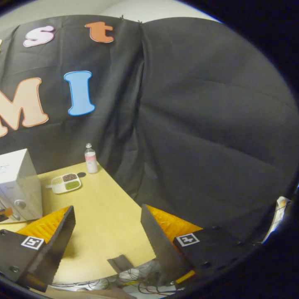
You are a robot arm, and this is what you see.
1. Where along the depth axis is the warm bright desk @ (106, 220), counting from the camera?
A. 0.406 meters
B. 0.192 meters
A
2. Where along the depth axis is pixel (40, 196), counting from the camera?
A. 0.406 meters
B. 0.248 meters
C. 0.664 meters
A
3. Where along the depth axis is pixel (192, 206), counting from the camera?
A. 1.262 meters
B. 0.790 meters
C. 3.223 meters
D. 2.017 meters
B
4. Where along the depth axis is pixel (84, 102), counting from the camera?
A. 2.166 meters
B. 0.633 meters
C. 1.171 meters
B
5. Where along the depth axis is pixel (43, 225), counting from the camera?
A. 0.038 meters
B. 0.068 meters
B
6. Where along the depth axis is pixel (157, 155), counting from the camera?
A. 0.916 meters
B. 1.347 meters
A
